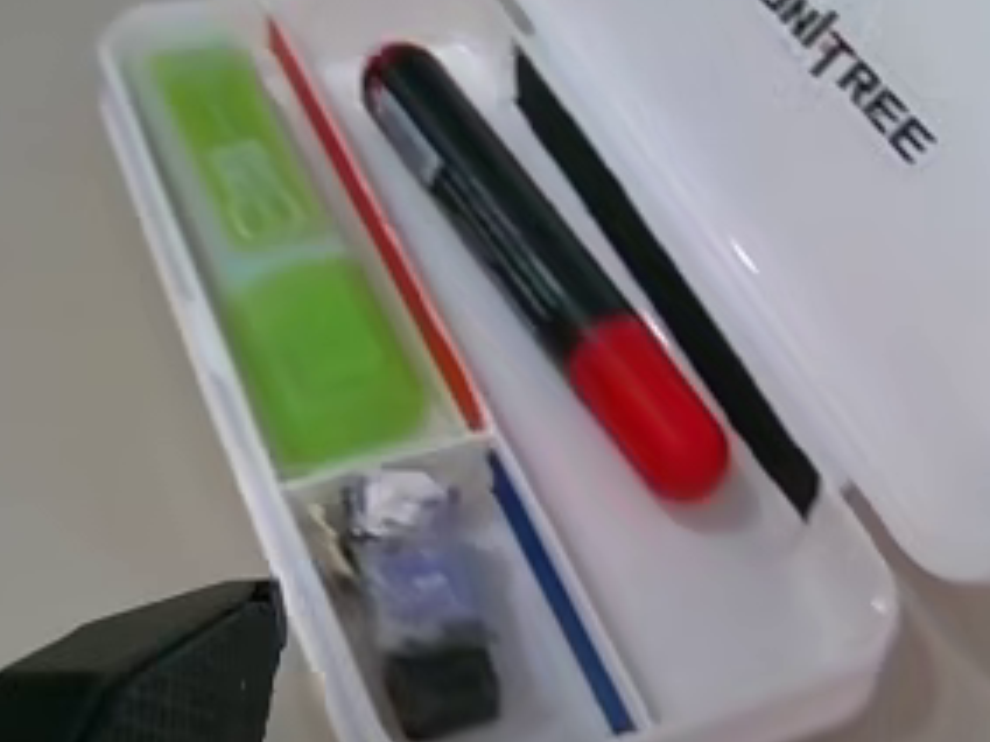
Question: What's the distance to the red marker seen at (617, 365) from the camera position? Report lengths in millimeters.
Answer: Approximately 250 mm.

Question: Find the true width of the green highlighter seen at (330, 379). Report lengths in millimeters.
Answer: 27 mm wide.

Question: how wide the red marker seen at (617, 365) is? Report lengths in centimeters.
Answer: I'd put it at 1.7 cm.

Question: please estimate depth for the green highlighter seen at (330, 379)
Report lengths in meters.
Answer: Roughly 0.244 m from the viewpoint.

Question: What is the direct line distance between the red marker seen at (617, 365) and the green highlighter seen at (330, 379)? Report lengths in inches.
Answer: They're about 2.0 in apart.

